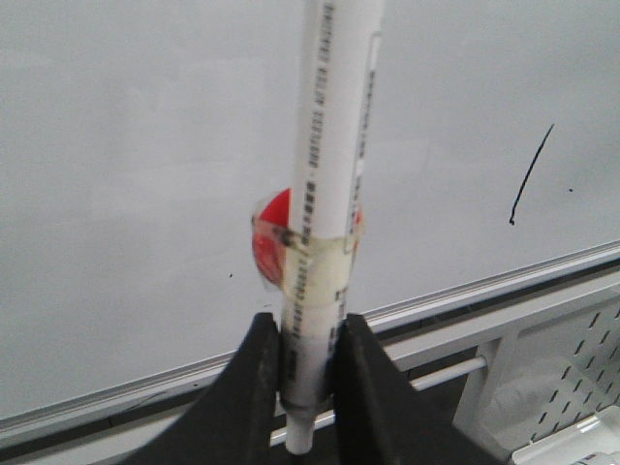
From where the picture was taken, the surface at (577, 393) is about 596 millimetres away.
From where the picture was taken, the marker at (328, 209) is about 97 millimetres away.
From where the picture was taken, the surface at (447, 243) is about 319 millimetres away.
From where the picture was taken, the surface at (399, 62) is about 234 millimetres away.
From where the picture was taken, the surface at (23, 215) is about 198 millimetres away.
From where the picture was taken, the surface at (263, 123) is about 221 millimetres away.
